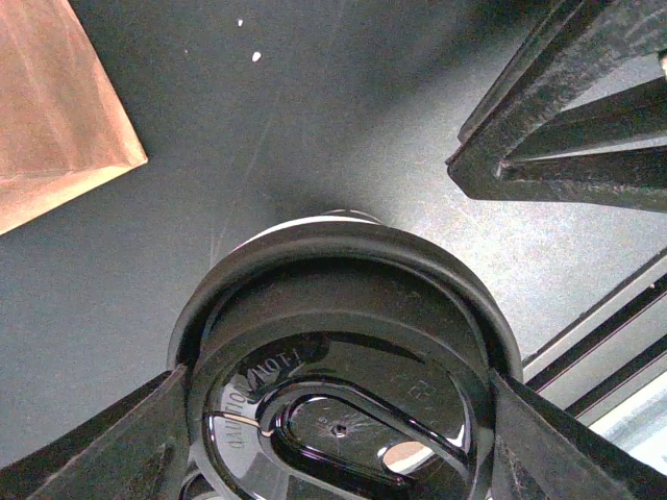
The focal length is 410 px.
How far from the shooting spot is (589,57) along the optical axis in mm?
82

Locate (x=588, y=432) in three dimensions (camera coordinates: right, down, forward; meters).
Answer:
(0.040, 0.028, 0.064)

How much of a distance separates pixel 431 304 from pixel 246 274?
4.0 cm

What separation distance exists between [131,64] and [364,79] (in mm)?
121

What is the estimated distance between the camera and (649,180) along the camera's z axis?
9.8 cm

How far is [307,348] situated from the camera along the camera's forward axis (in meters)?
0.083

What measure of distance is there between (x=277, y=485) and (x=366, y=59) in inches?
7.41

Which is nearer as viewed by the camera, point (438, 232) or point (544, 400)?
point (544, 400)

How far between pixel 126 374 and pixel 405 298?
0.238 meters

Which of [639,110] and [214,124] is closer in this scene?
[639,110]

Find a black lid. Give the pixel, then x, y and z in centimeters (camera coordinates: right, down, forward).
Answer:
[334, 406], at (0.0, 3.3, 8.9)

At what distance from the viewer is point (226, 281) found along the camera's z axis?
8.9cm

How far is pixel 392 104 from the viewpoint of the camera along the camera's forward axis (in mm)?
208

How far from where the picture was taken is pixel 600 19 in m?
0.075

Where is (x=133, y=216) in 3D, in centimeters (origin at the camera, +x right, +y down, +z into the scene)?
(-11.4, -2.1, 23.1)

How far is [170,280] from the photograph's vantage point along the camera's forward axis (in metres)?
0.240

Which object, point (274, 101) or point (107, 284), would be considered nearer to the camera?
point (274, 101)

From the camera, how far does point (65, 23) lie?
0.193m
